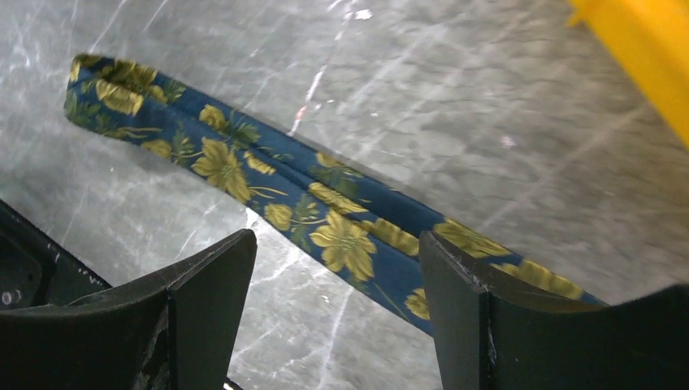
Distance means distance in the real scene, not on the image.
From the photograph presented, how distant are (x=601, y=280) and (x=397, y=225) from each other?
10.8cm

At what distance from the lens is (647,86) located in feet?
0.53

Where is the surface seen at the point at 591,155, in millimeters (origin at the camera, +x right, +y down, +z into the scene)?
(124, -19, 179)

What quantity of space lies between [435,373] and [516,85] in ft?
0.55

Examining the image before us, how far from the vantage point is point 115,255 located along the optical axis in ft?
0.89

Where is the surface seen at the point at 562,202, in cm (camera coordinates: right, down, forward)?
(11.1, 0.5, 18.4)

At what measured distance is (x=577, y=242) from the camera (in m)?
0.18

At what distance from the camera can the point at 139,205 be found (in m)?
0.26

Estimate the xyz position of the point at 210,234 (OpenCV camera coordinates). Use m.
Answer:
(-0.098, 0.029, 0.245)

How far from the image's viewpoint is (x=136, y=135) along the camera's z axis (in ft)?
0.70

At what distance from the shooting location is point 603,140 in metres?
0.18

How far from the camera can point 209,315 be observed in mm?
100

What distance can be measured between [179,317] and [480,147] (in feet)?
0.55

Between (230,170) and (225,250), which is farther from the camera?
(230,170)

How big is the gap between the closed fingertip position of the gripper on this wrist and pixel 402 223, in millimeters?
61

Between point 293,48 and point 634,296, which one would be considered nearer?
point 634,296

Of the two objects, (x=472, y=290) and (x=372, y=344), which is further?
(x=372, y=344)

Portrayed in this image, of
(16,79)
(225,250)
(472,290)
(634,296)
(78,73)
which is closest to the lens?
(472,290)

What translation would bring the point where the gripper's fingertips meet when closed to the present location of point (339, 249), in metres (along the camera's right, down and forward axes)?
(-0.001, 0.013, 0.055)

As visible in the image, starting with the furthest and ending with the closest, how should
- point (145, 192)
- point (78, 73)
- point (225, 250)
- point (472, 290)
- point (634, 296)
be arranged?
point (145, 192)
point (78, 73)
point (634, 296)
point (225, 250)
point (472, 290)

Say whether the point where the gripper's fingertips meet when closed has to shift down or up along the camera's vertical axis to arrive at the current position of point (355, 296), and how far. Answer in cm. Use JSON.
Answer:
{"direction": "down", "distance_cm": 4.5}

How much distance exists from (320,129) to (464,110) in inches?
3.38

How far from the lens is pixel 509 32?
18.8 centimetres

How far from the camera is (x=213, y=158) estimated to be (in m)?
0.22

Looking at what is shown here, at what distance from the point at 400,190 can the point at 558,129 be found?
0.291ft

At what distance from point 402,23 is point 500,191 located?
11.1cm

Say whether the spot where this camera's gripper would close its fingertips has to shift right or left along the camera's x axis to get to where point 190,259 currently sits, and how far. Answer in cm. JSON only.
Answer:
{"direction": "left", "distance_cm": 4.3}
